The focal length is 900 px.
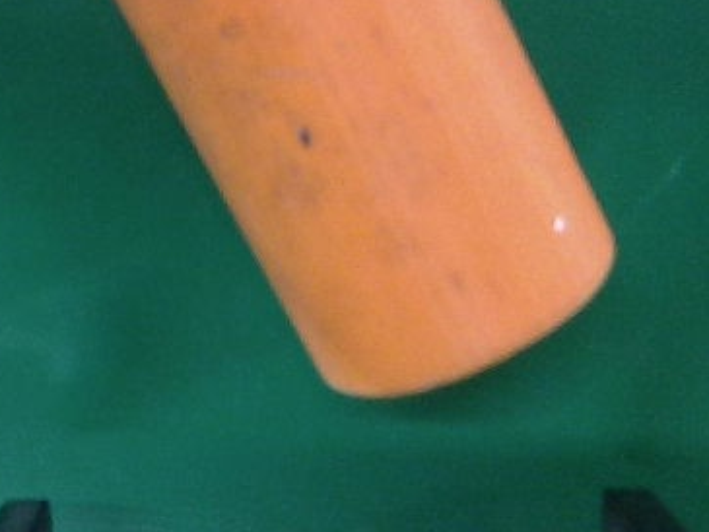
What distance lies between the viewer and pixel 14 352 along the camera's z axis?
5.87 inches

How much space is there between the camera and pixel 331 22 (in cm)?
11.6

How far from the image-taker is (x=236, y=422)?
156 mm

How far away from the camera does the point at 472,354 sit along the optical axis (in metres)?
0.131

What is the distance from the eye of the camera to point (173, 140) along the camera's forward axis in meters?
0.142

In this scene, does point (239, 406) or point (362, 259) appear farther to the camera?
point (239, 406)

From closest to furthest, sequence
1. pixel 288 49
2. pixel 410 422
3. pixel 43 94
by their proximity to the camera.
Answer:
pixel 288 49
pixel 43 94
pixel 410 422

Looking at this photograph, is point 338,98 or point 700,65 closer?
point 338,98

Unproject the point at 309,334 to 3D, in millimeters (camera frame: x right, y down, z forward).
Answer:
(-7, 10, 138)

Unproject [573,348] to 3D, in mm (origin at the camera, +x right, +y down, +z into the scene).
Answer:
(36, 14, 157)

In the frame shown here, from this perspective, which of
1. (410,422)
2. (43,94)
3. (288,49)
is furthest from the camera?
(410,422)

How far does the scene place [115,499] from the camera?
15.8cm

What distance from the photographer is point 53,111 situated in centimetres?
13.9

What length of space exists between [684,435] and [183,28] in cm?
10.9

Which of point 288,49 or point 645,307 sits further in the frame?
point 645,307

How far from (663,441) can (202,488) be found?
0.079 meters

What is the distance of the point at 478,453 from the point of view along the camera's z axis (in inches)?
6.34

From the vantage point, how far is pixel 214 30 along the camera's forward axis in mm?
117

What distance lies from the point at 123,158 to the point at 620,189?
0.080 meters

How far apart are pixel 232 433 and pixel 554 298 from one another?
60mm

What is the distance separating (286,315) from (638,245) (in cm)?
5.9

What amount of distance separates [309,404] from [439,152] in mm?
55

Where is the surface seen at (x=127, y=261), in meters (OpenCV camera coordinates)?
(-0.037, -0.001, 0.147)
